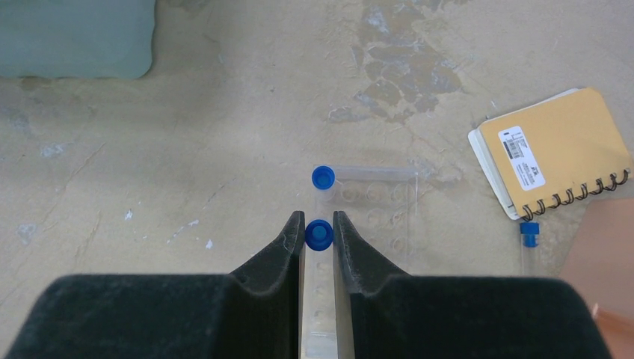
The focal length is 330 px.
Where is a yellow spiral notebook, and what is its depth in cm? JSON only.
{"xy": [553, 156], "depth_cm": 25.4}
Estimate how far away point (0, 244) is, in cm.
26.2
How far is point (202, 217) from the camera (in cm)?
26.3
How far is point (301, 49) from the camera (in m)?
0.277
